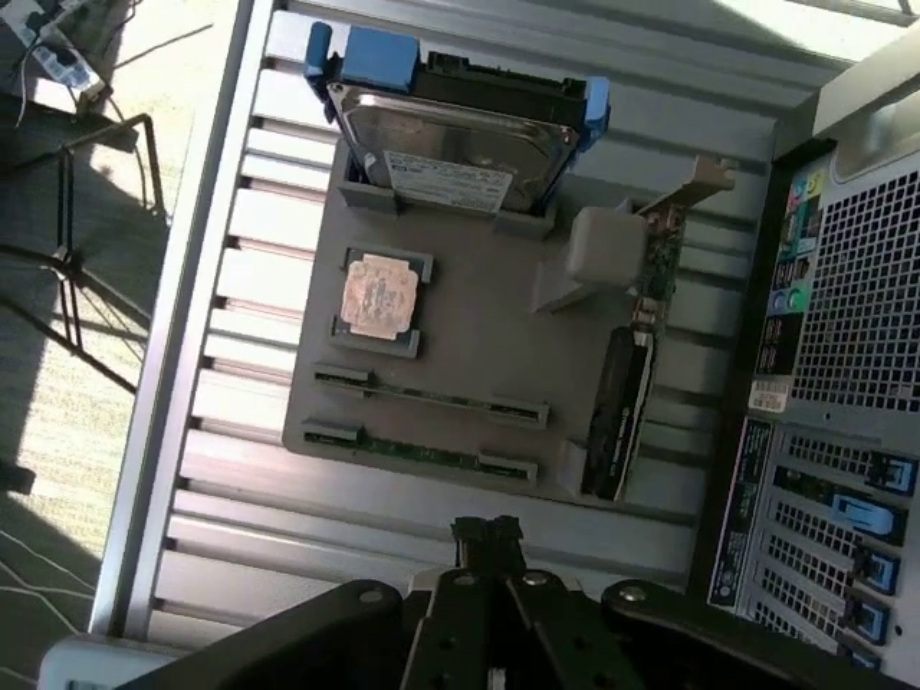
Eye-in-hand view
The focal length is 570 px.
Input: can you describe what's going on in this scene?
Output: a grey holder with computer parts in it, including a hard drive, a processor and some thin circuit boards, sits on a ribbed metal surface. a dark gripper reaches in from the bottom, and part of a computer case with ports and vents is on the right. there are cables and a dark metal frame off to the left.
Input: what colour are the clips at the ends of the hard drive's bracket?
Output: they're blue.
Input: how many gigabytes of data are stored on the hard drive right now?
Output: i can't tell how much data is on it from a photo.
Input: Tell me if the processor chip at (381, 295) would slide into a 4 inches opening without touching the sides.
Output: Yes
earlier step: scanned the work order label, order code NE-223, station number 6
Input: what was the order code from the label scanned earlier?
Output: the order code was NE-223.
